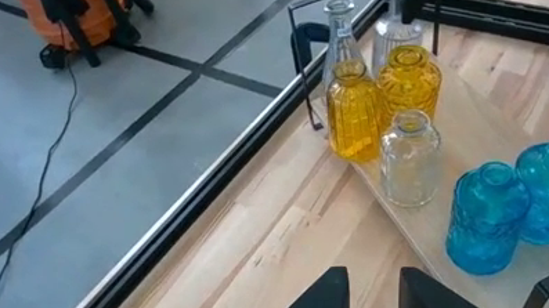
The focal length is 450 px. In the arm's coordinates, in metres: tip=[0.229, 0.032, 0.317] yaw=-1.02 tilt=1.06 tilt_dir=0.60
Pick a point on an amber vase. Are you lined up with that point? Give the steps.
Amber vase: pixel (410, 79)
Going straight down, the gripper lands: below the image
Offset right in the image ~ 0.049 m
Offset up in the image ~ 0.356 m
Image right, in the arm's axes = (cos(yaw), sin(yaw)) = (cos(-1.02), sin(-1.02)) = (0.523, -0.852)
Image up, in the arm's axes = (-sin(yaw), cos(yaw)) = (0.852, 0.523)
Move = offset right * image right + offset up * image up = 0.049 * (0.523, -0.852) + 0.356 * (0.852, 0.523) = (0.329, 0.144) m
New position = tip + move = (0.229, 0.032) + (0.329, 0.144) = (0.558, 0.176) m
Distance to move = sqrt(0.329**2 + 0.144**2) = 0.359 m
Lined up (within 0.02 m)? 0.359 >= 0.02, so no
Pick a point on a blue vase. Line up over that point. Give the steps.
Blue vase: pixel (492, 200)
Going straight down, the gripper lands: below the image
Offset right in the image ~ 0.095 m
Offset up in the image ~ 0.180 m
Image right, in the arm's axes = (cos(yaw), sin(yaw)) = (cos(-1.02), sin(-1.02)) = (0.523, -0.852)
Image up, in the arm's axes = (-sin(yaw), cos(yaw)) = (0.852, 0.523)
Move = offset right * image right + offset up * image up = 0.095 * (0.523, -0.852) + 0.180 * (0.852, 0.523) = (0.203, 0.013) m
New position = tip + move = (0.229, 0.032) + (0.203, 0.013) = (0.432, 0.045) m
Distance to move = sqrt(0.203**2 + 0.013**2) = 0.203 m
Lined up before the move (within 0.02 m)? 0.203 >= 0.02, so no
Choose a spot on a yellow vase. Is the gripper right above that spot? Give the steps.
Yellow vase: pixel (354, 97)
Going straight down, the gripper lands: below the image
Offset right in the image ~ -0.011 m
Offset up in the image ~ 0.338 m
Image right, in the arm's axes = (cos(yaw), sin(yaw)) = (cos(-1.02), sin(-1.02)) = (0.523, -0.852)
Image up, in the arm's axes = (-sin(yaw), cos(yaw)) = (0.852, 0.523)
Move = offset right * image right + offset up * image up = -0.011 * (0.523, -0.852) + 0.338 * (0.852, 0.523) = (0.282, 0.186) m
New position = tip + move = (0.229, 0.032) + (0.282, 0.186) = (0.511, 0.218) m
Distance to move = sqrt(0.282**2 + 0.186**2) = 0.338 m
Lined up (within 0.02 m)? 0.338 >= 0.02, so no
